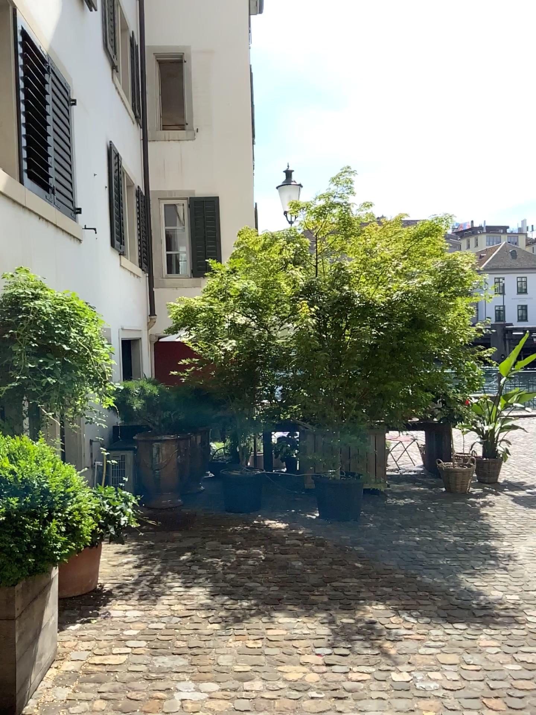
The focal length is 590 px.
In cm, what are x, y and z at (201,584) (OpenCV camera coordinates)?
(-46, 153, 398)

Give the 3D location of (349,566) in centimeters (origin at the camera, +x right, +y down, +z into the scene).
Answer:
(58, 154, 434)

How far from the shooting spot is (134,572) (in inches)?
166

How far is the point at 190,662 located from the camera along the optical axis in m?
2.92

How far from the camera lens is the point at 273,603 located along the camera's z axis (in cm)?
365

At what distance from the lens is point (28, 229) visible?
15.5 feet

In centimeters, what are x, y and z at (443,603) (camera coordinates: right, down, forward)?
(108, 152, 366)

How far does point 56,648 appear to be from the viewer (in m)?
2.99

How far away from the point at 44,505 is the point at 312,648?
61.4 inches

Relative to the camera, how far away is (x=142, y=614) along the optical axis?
347cm

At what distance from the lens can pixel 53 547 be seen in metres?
2.57

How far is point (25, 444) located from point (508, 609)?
9.68 feet

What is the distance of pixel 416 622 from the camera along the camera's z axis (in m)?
3.38

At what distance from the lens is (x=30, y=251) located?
475 centimetres
